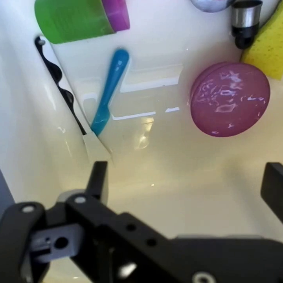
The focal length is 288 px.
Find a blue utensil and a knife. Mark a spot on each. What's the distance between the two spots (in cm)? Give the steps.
Blue utensil: at (110, 90), depth ≈ 44.8 cm
Knife: at (59, 80), depth ≈ 42.9 cm
Gap in the image plane ≈ 7.5 cm
Depth gap = 44.8 - 42.9 = 1.9 cm
Distance = √(gap in the image plane² + depth gap²) = √(7.5² + 1.9²) = 7.7 cm
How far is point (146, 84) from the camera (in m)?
0.451
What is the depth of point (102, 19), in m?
0.329
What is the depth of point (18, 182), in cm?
37.8
